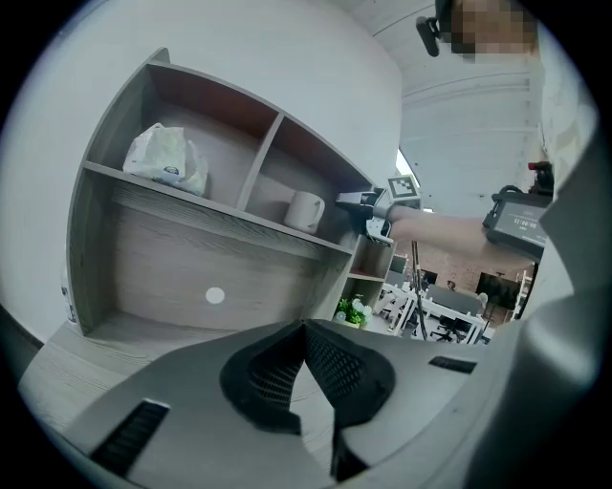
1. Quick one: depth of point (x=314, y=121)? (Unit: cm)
Maybe 39.6 centimetres.
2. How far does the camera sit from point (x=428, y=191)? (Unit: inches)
It's 98.4 inches away.
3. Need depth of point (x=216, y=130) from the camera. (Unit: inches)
10.4 inches or so.
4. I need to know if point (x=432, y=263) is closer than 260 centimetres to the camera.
No
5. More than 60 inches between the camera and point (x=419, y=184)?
Yes
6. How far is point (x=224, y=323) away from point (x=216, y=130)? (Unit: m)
Best guess: 0.525 metres.
